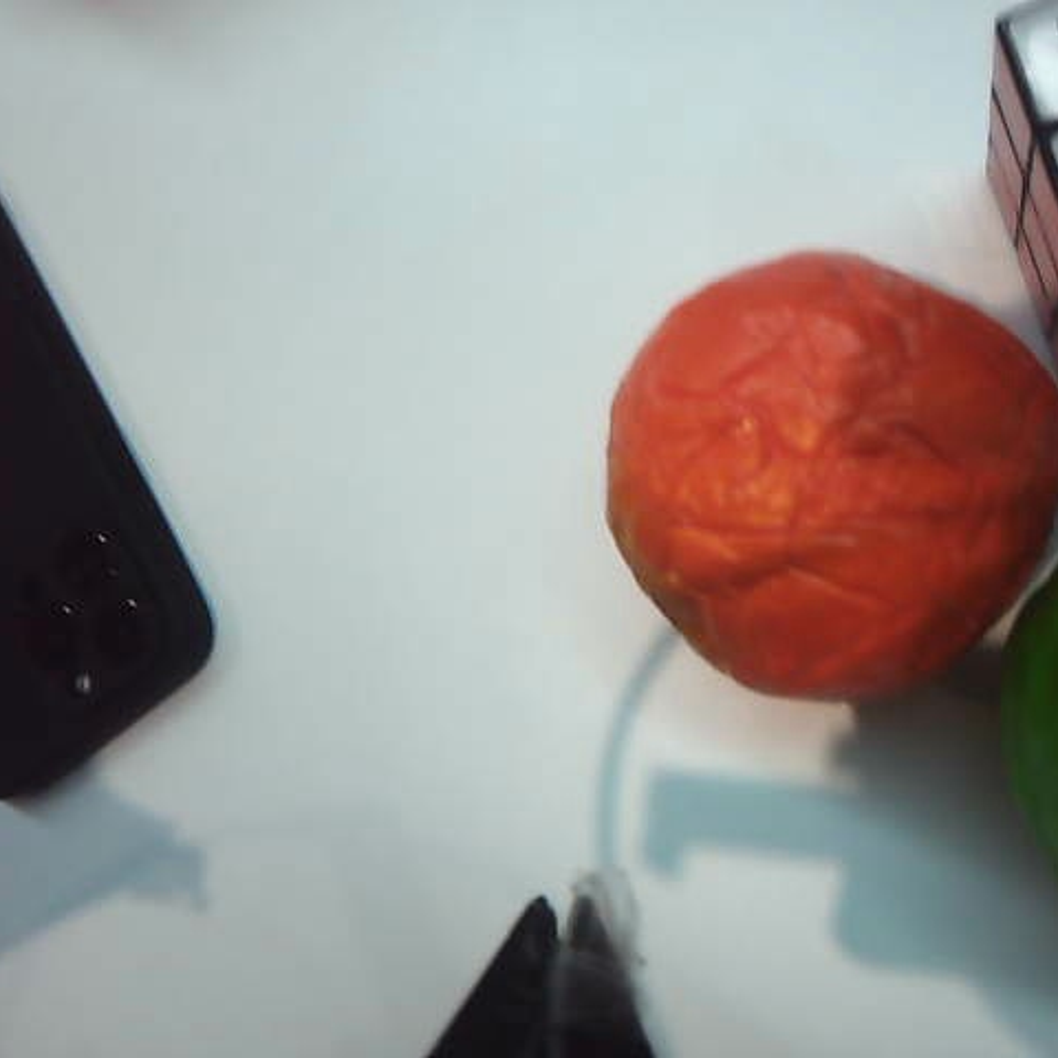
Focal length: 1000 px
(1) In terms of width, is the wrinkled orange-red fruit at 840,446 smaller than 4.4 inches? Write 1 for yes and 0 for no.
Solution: 1
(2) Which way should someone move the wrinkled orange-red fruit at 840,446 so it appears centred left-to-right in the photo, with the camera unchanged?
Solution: Left.
